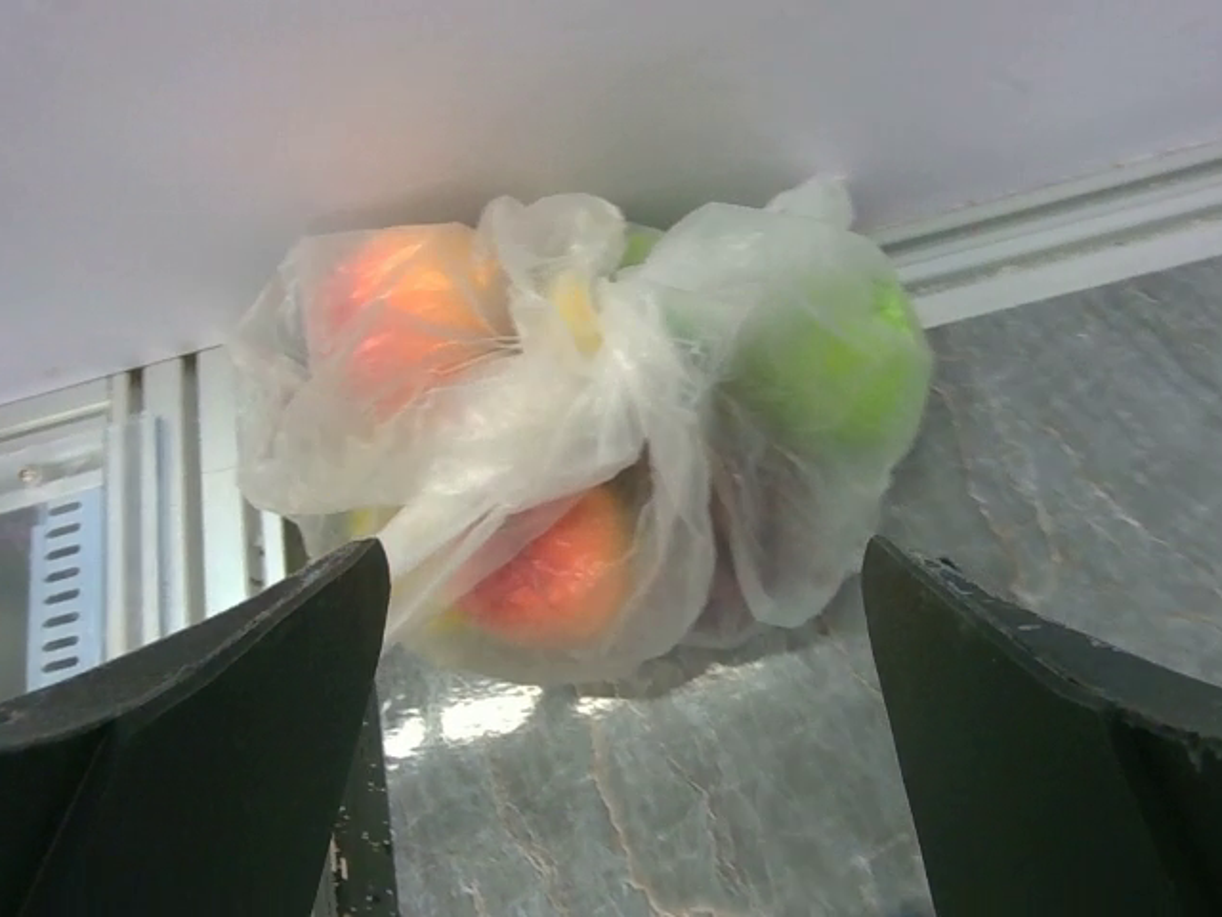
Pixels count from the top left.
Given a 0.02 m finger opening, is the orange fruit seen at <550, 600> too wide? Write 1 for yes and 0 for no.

1

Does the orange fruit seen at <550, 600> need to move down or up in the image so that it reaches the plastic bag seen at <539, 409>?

Up.

